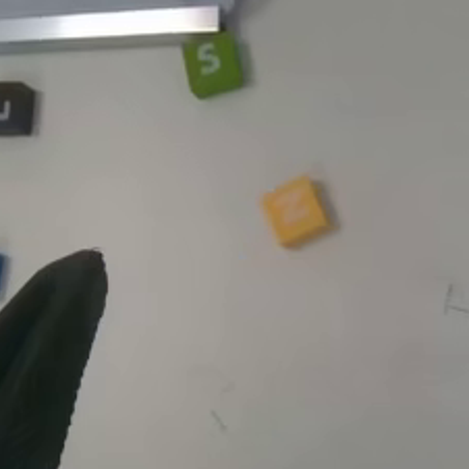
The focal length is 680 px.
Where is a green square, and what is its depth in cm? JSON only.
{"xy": [210, 50], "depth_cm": 38.6}
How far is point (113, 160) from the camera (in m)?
0.412
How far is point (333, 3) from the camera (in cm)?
39.3
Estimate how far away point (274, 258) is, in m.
0.388
